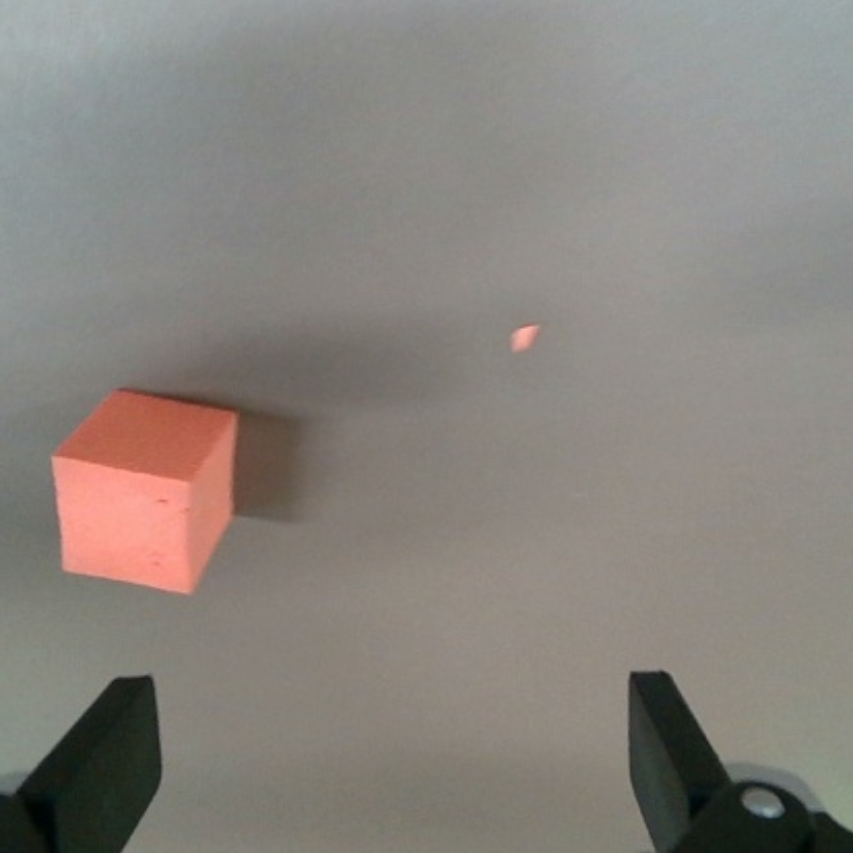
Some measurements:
Please report the distance between the fingertips and the orange block at column 143, row 492. A rough figure will do. Reply in plain English. -> I estimate 8 inches.
Quick sanity check: is the tiny orange crumb at column 525, row 337 closer than 4 inches to the end effector tips? Yes or no? -> No
